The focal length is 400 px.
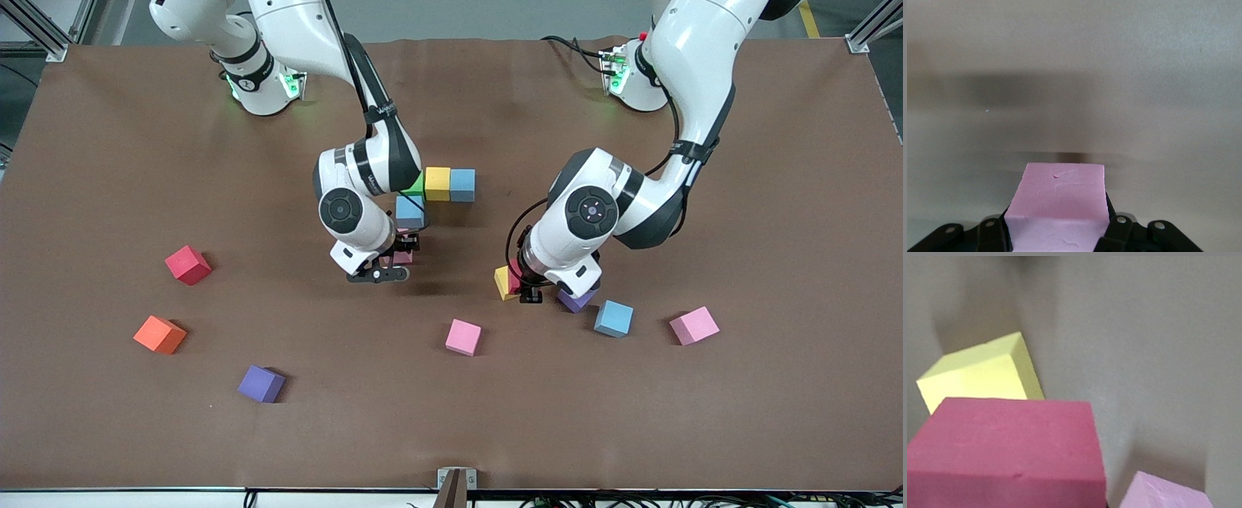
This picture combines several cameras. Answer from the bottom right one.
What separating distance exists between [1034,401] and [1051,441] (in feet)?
0.108

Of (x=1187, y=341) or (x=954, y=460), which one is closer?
(x=954, y=460)

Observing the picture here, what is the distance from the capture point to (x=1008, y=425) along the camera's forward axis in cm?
13.6

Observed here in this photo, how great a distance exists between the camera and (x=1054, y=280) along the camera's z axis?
0.920ft

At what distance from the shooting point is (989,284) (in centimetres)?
28.0

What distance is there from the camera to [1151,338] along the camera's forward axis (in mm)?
296

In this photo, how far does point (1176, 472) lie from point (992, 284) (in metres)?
0.204

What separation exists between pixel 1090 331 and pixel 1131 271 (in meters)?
0.050

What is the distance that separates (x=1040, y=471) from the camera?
109 millimetres

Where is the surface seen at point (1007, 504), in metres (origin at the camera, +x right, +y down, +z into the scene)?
(-0.018, 0.033, 0.108)

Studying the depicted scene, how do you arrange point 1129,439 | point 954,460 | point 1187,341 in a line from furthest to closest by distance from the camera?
point 1129,439, point 1187,341, point 954,460

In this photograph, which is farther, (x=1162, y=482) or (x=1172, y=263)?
(x=1162, y=482)

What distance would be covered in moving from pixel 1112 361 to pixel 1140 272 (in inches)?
2.61

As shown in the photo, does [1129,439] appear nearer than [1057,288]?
No

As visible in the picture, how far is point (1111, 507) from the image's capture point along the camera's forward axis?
0.342 m

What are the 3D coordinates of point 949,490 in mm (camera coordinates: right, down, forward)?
(-34, 29, 107)

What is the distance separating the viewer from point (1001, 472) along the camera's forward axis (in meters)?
0.108

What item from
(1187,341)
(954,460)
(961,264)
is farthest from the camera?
(1187,341)

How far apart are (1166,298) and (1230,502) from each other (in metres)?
0.177

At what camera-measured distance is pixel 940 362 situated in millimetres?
272

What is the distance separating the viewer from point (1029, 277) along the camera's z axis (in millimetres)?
279

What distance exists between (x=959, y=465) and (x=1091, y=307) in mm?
198

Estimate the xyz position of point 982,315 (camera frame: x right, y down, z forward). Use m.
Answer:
(-0.067, -0.048, 0.287)
